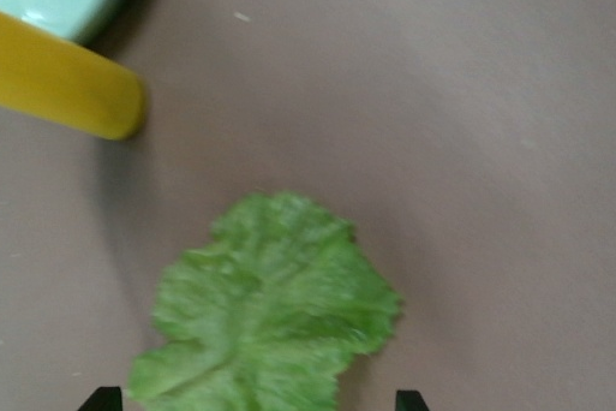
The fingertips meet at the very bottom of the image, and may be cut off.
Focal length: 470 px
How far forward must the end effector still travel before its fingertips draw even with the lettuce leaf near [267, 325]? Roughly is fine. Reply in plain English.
6 centimetres in the pointing direction.
